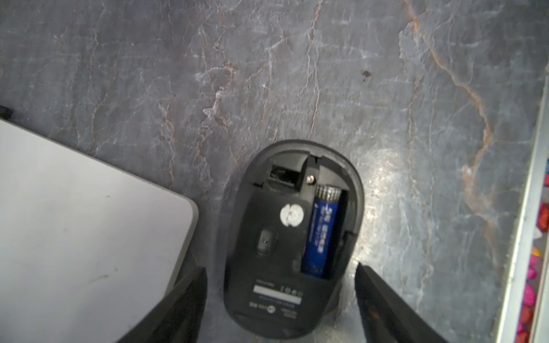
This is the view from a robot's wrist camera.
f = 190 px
Before grasping the blue battery at (326, 193), does the gripper need to go left?
No.
What's the move from fingertips to the black wireless mouse at (296, 220), per gripper axis?
0.009 m right, then 0.026 m up, then 0.009 m forward.
How far forward must the end effector still travel before its fingertips come level with the blue battery at (326, 193)?
0.016 m.
